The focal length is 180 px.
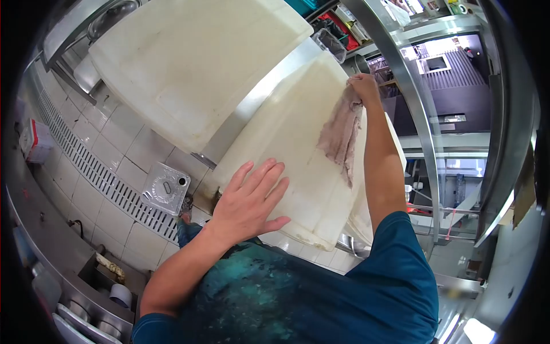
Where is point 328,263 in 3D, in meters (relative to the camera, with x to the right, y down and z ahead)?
(0.627, 1.183, 1.953)

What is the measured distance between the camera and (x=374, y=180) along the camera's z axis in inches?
12.13

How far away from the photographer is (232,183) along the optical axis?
0.260 meters

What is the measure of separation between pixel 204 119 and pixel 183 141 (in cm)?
4.7

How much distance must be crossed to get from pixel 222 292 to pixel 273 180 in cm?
19.9

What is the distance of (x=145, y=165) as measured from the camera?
0.936 meters

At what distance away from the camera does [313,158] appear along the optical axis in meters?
0.358

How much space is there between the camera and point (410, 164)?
330.2 centimetres

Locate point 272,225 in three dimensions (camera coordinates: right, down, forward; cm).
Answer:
(-1.0, 9.7, 29.8)

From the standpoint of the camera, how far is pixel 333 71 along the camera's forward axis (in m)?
0.398

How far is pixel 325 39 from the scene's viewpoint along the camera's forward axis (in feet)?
4.571

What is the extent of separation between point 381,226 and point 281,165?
0.660 ft

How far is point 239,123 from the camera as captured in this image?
49.1 cm

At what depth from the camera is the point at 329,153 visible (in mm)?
380

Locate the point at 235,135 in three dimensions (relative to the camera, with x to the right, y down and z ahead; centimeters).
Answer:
(-12.3, -9.6, 48.5)

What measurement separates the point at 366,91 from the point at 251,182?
13.34 inches
